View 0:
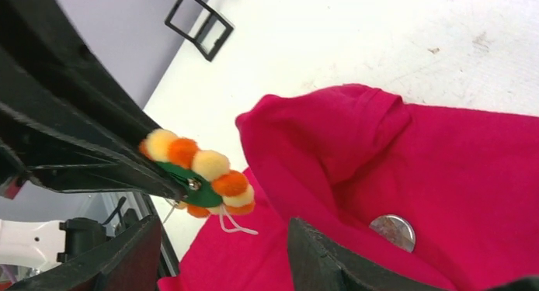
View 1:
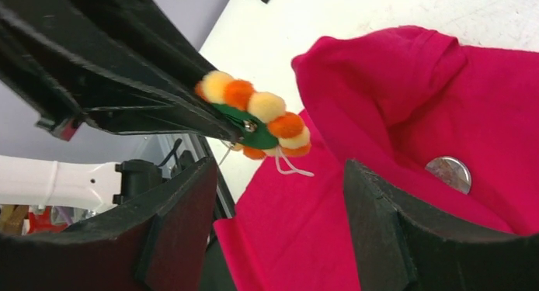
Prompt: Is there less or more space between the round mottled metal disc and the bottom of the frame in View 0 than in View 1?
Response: Less.

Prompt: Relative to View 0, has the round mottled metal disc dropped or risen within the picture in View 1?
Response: Risen.

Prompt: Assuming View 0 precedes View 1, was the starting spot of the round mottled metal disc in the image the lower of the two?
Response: Yes.

